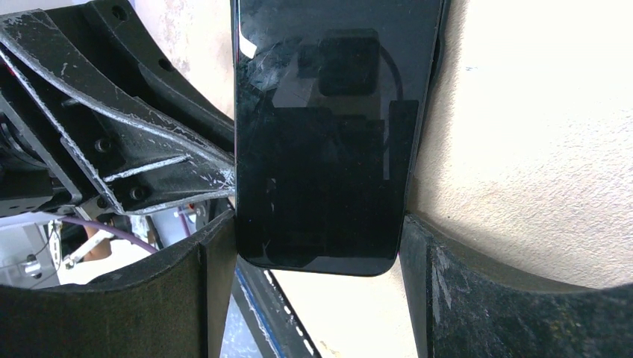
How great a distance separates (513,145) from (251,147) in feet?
0.310

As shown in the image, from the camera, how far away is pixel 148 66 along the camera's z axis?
0.162 metres

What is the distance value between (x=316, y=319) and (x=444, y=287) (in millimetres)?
180

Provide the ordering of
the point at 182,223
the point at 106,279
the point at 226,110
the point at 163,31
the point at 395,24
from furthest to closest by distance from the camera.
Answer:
1. the point at 182,223
2. the point at 163,31
3. the point at 226,110
4. the point at 395,24
5. the point at 106,279

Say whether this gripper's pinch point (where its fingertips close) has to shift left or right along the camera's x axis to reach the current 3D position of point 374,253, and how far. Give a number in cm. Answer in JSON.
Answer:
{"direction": "right", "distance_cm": 2.4}

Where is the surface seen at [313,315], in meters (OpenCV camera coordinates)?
(-0.007, 0.103, 0.254)

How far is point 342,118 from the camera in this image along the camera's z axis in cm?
12.2

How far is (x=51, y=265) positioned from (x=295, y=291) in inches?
46.21

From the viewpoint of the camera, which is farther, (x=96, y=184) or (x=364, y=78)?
(x=96, y=184)

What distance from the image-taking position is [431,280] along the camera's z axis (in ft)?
0.340

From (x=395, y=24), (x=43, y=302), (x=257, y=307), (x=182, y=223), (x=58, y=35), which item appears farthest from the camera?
(x=182, y=223)

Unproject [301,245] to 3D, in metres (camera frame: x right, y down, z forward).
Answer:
(-0.009, 0.026, 0.138)

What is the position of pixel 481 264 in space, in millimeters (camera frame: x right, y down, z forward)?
(42, 21, 85)

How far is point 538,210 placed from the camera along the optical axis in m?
0.107

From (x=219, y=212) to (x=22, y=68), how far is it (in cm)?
24.1

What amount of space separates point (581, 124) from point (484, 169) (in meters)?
0.032

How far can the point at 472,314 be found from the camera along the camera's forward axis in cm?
7.6

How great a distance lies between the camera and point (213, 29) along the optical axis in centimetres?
27.9

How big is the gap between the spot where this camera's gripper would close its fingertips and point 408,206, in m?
0.042

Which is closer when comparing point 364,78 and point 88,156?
point 364,78

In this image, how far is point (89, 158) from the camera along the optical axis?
0.155m

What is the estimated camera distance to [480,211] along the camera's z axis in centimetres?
12.4

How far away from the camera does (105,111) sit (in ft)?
0.460

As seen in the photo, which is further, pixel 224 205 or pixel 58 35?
pixel 224 205

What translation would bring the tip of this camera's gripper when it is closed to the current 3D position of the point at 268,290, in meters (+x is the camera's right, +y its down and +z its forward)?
(-0.050, 0.086, 0.159)

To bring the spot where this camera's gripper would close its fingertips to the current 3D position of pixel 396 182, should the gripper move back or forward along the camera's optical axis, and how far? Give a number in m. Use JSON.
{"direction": "back", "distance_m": 0.021}
